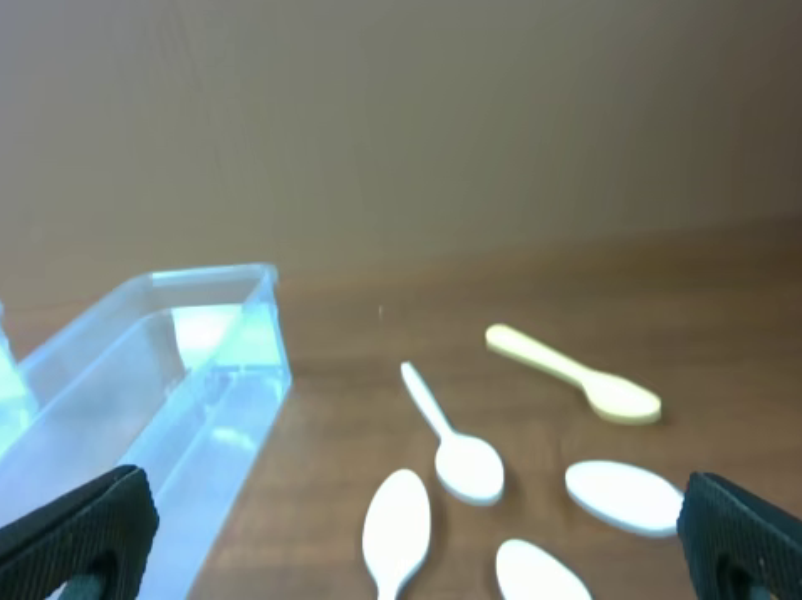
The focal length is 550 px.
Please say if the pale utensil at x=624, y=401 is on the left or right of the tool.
Right
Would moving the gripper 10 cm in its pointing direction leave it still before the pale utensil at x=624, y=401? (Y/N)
Y
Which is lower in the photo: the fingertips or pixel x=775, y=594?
Pixel x=775, y=594
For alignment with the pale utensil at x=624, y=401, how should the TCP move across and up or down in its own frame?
13.8 cm to the right, then 14.4 cm down
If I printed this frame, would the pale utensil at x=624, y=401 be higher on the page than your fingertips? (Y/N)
Y
